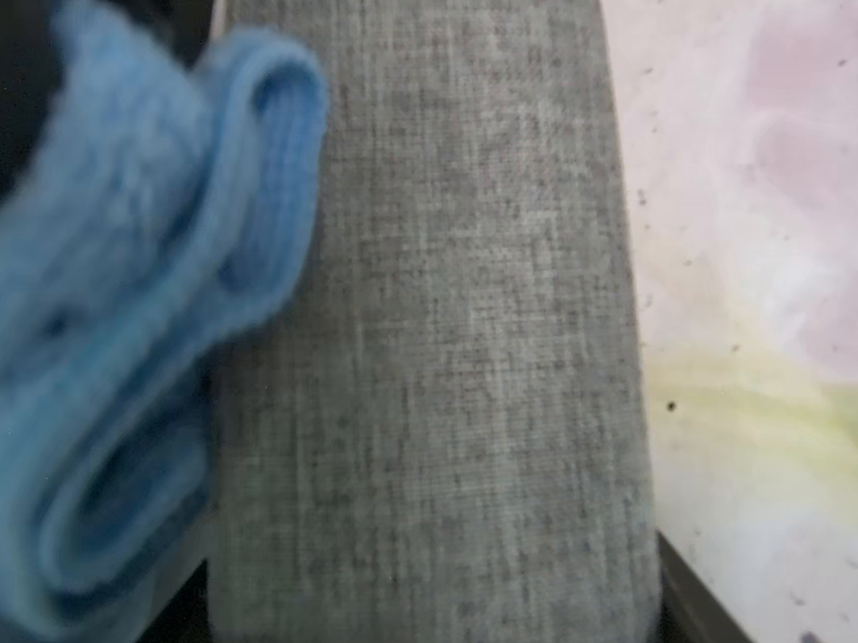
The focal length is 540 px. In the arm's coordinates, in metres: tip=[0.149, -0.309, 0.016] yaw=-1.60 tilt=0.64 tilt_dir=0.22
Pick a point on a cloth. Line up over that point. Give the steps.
Cloth: at (437, 557)
Going straight down, the gripper lands at: (442, 556)
Error right in the picture ≈ 0.006 m
Error up in the picture ≈ 0.013 m
Picture right, in the arm's axes = (cos(yaw), sin(yaw)) = (cos(-1.60), sin(-1.60)) = (-0.029, -1.000)
Picture up, in the arm's axes = (-sin(yaw), cos(yaw)) = (1.000, -0.029)
Move = error right × picture right + error up × picture up = 0.006 × (-0.029, -1.000) + 0.013 × (1.000, -0.029) = (0.013, -0.006) m
New position = tip + move = (0.149, -0.309) + (0.013, -0.006) = (0.162, -0.315) m
Length of the move = √(0.013² + (-0.006)²) = 0.014 m
Lined up to begin with (within 0.02 m)? 0.014 < 0.02, so yes
